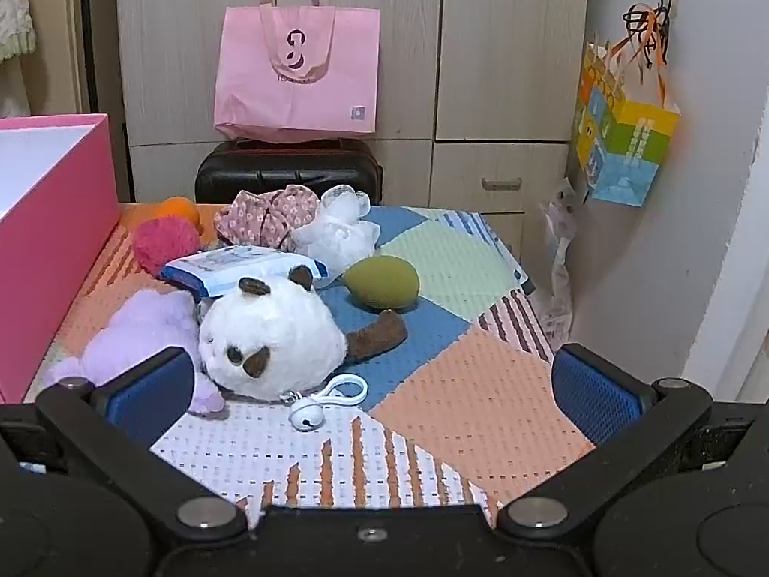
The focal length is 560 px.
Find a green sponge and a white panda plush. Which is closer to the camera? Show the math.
Green sponge: pixel (382, 282), depth ≈ 39.8 cm
White panda plush: pixel (268, 335), depth ≈ 30.0 cm
Depths: 30.0 < 39.8
Answer: white panda plush
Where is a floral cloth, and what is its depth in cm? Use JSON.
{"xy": [268, 211], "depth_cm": 48.3}
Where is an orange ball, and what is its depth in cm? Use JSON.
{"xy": [179, 209], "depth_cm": 49.1}
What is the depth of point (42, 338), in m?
0.34
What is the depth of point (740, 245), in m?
0.69
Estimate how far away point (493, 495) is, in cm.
26.6
